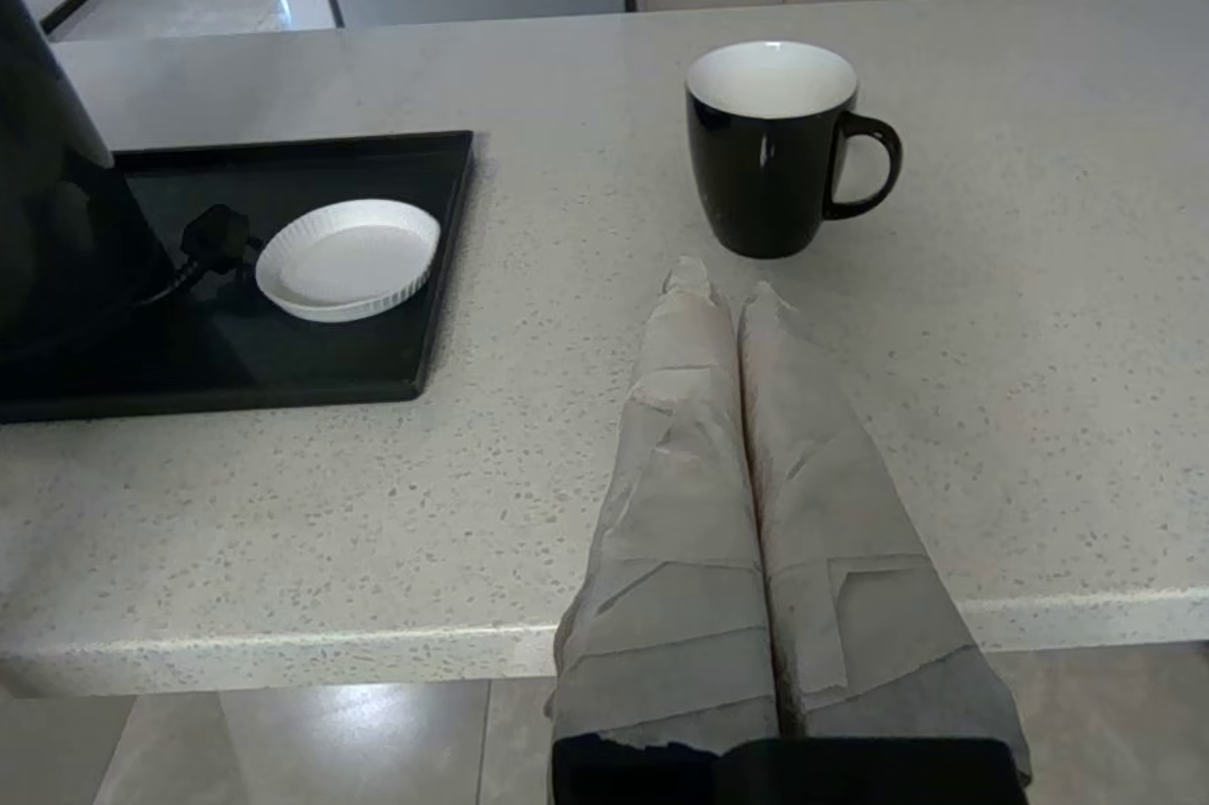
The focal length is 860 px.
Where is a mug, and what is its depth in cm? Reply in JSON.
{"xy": [775, 147], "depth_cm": 42.8}
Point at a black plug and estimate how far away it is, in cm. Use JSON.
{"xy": [215, 236], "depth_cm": 47.3}
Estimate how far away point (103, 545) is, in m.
0.361
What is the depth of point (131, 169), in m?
0.570
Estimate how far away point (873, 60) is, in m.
0.648
